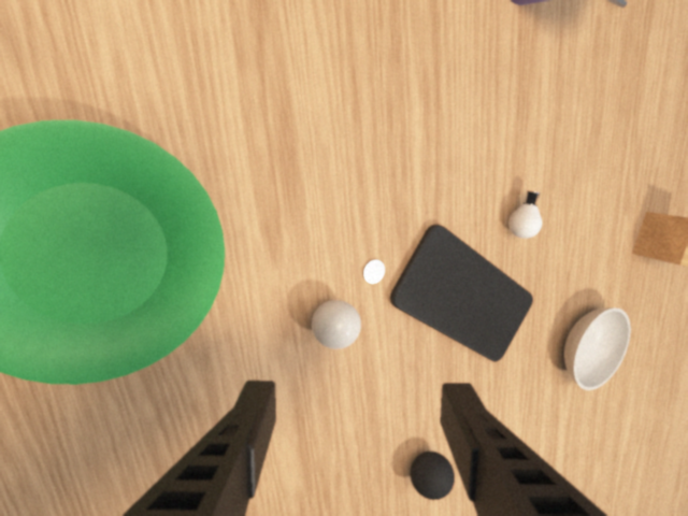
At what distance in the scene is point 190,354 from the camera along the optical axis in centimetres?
28.2

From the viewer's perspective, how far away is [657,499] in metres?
0.71

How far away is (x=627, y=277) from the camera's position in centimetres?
50.4

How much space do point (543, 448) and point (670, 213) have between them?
0.31 meters

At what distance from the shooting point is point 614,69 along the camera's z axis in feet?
1.33

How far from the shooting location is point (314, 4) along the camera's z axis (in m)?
0.27

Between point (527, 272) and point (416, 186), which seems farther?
point (527, 272)

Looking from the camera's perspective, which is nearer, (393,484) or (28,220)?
(28,220)

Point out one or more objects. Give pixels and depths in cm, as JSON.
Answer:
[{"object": "bowl", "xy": [597, 346], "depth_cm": 49.8}, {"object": "coin", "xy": [373, 271], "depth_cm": 33.1}, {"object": "ball", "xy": [335, 324], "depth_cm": 29.1}, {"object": "plate", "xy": [99, 252], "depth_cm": 23.9}, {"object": "cube", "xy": [663, 239], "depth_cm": 47.0}, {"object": "phone", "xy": [461, 294], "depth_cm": 37.2}]

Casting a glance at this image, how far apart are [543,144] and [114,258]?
35.1 cm

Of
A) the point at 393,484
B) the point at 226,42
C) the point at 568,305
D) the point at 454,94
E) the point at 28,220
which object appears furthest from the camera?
the point at 568,305

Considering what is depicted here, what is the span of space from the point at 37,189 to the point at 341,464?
29.7 cm

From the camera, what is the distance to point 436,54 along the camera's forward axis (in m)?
0.31

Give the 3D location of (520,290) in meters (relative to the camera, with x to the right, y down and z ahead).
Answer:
(0.165, 0.031, 0.408)

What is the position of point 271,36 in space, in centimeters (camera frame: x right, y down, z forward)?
(-4.3, -13.1, 25.7)

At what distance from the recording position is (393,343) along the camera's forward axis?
361 millimetres

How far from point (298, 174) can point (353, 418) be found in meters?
0.20

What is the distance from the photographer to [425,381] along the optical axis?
38.9 centimetres
